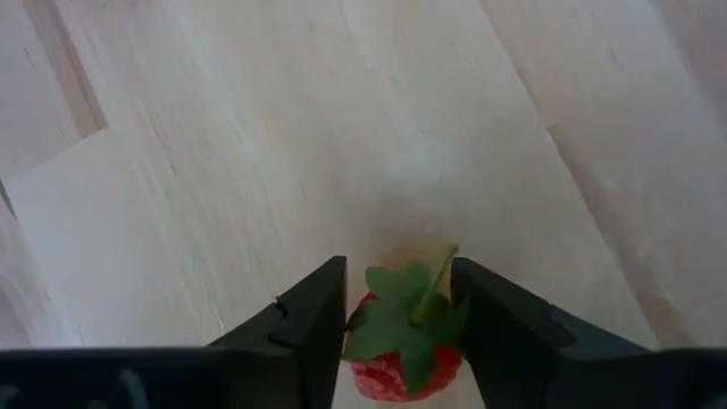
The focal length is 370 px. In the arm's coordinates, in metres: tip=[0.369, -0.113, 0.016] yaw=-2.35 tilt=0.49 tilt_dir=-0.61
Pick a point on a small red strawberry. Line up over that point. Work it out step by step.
Small red strawberry: at (404, 348)
Where the gripper would land: (400, 272)
Gap right in the picture ≈ 0.001 m
Gap up in the picture ≈ -0.018 m
Picture right, in the arm's axes = (cos(yaw), sin(yaw)) = (cos(-2.35), sin(-2.35)) = (-0.703, -0.711)
Picture up, in the arm's axes = (-sin(yaw), cos(yaw)) = (0.711, -0.703)
Move = gap right * picture right + gap up * picture up = 0.001 * (-0.703, -0.711) + (-0.018) * (0.711, -0.703) = (-0.014, 0.012) m
Target = tip + move = (0.369, -0.113) + (-0.014, 0.012) = (0.355, -0.101) m
Length of the move = sqrt((-0.014)^2 + 0.012^2) = 0.018 m
Lined up to begin with (within 0.02 m)? 0.018 < 0.02, so yes
